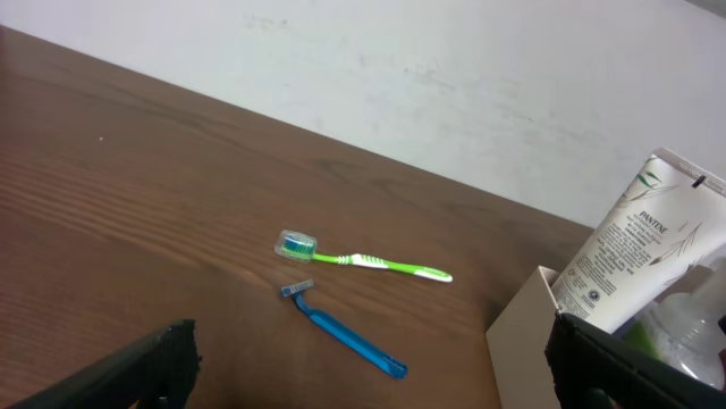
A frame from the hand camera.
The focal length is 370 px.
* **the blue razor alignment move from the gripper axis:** 0.01 metres to the right; 0.16 metres down
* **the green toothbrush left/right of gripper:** left
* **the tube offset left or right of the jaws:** 0.19 metres to the right
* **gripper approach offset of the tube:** 0.13 metres
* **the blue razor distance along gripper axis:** 0.13 metres
